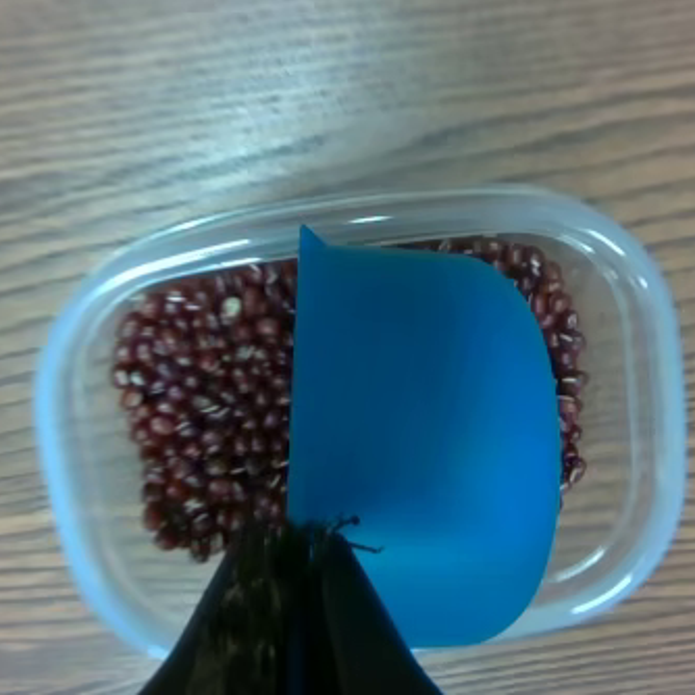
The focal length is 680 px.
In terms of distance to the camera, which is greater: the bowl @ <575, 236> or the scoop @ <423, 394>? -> The bowl
